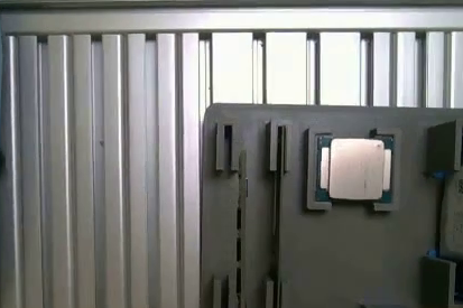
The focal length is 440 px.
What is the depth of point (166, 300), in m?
0.331
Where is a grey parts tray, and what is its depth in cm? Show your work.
Location: (294, 279)
Opposite edges: (202, 238), (434, 245)
Span in the image = √((434 − 202)² + (245 − 238)²) = 232 px
True span ≈ 16.9 cm
Depth = focal length × true span ÷ span in the image = 440 × 16.9 ÷ 232 = 32.1 cm
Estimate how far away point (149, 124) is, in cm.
33.1
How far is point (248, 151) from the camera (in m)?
0.318
